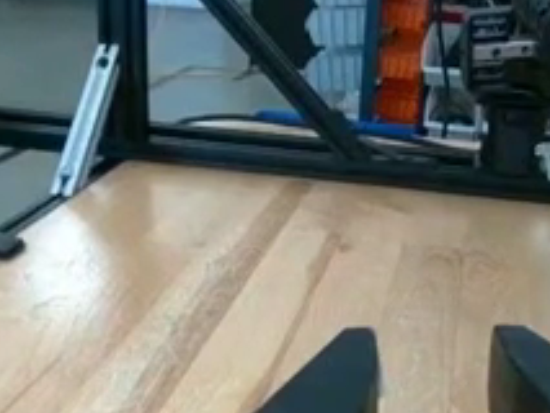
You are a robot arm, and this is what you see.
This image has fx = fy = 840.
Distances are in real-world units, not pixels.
1. how far is it point (259, 52) to point (326, 200)
That's roughly 15.2 cm.
2. Please estimate how far point (32, 236) lies from point (396, 143).
It comes to 35.1 cm.
3. how far away is point (32, 236) from the camera in this shot
About 63.4 cm.
